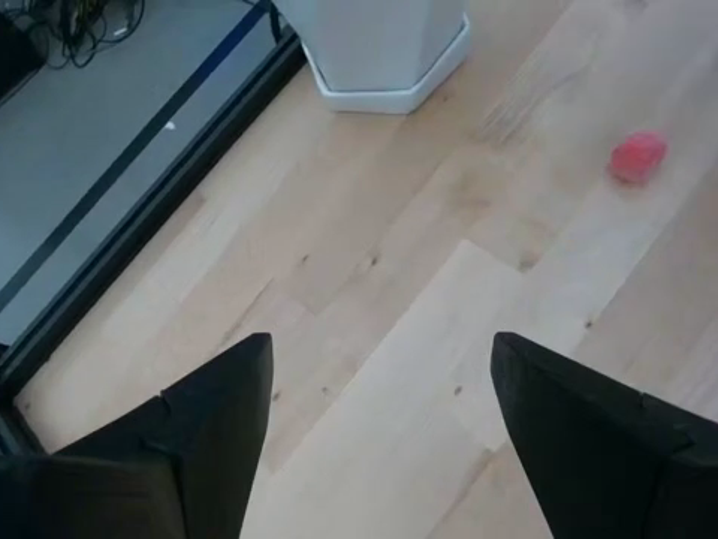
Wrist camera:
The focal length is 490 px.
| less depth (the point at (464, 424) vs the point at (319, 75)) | the point at (464, 424) |
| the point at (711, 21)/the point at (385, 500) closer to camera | the point at (385, 500) |
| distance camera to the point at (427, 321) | 0.31 m |
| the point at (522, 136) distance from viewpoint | 0.34 m |
